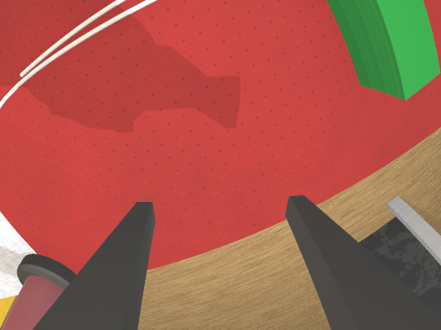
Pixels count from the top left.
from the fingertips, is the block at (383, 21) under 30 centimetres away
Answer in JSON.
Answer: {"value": true}
